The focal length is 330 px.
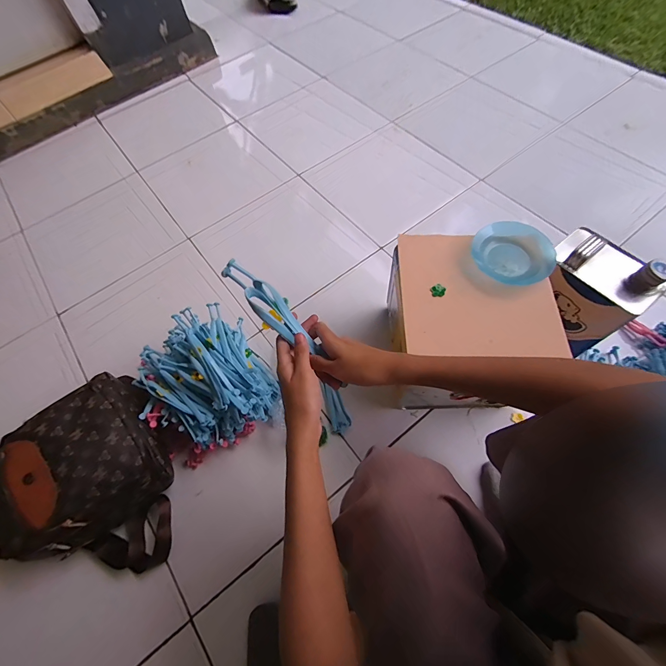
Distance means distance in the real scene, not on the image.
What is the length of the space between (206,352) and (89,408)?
0.744ft

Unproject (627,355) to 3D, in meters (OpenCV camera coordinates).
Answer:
(0.638, 0.050, 0.717)

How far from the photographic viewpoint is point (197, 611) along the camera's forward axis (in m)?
0.583

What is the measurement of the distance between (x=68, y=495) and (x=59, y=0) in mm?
1477

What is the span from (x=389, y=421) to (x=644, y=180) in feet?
3.329

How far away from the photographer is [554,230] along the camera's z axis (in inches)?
36.00

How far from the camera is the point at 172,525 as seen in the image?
2.056 feet

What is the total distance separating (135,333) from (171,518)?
0.439 m

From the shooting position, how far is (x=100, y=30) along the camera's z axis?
3.690 feet

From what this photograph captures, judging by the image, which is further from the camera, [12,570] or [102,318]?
[102,318]

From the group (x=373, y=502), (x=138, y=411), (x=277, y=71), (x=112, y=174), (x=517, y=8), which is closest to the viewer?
(x=373, y=502)

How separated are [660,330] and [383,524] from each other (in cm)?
77.8

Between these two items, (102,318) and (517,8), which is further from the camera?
(517,8)

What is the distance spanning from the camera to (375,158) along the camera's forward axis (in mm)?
1159

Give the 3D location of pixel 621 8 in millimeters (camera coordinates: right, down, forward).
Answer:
(1480, -1668, 1697)

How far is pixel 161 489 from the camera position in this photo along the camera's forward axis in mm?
617

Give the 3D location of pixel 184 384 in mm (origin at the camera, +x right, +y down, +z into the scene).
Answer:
(-291, 101, 648)

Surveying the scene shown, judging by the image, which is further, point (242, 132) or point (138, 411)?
point (242, 132)

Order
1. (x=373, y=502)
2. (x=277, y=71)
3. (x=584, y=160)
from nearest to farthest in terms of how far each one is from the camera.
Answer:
(x=373, y=502) → (x=584, y=160) → (x=277, y=71)

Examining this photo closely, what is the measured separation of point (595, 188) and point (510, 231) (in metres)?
0.785

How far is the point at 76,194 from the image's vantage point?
1.113 metres

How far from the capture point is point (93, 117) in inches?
47.96

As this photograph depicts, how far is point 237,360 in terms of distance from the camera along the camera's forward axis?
0.666 m
